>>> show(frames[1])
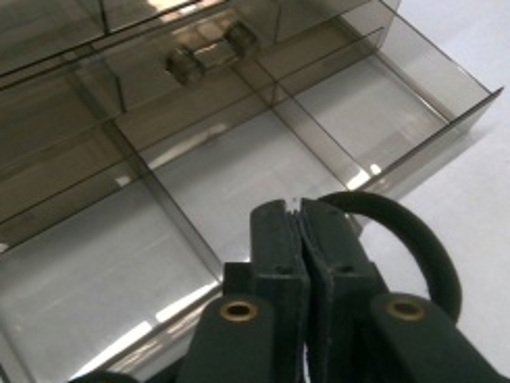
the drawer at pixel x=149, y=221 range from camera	0.18 m
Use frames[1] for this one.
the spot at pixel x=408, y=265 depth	0.19 m
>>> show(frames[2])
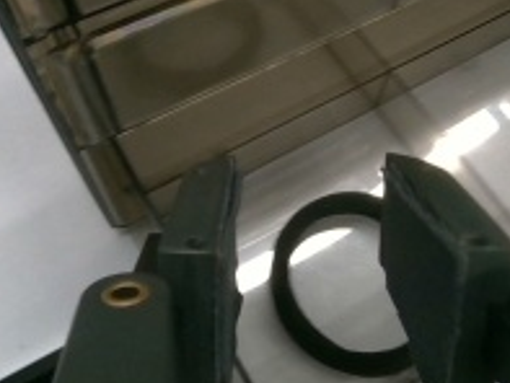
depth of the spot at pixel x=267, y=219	0.15 m
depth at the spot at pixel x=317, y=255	0.15 m
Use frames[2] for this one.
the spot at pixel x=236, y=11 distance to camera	0.11 m
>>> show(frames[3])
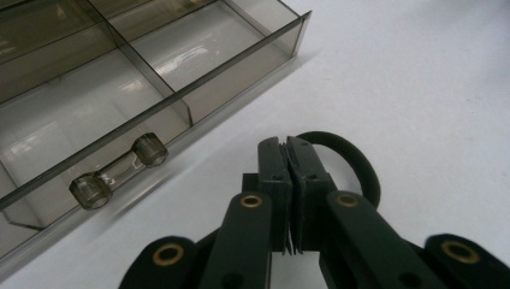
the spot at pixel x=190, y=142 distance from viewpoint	0.13 m
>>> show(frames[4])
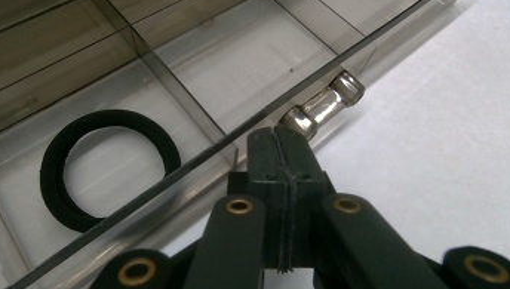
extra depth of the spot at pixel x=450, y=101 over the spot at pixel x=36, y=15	0.04 m
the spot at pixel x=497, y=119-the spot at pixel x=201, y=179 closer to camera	the spot at pixel x=201, y=179
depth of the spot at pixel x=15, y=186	0.11 m
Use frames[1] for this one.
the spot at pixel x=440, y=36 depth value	0.27 m
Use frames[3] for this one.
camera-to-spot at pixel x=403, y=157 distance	0.13 m
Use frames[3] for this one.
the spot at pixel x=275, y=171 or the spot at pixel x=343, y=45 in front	the spot at pixel x=275, y=171
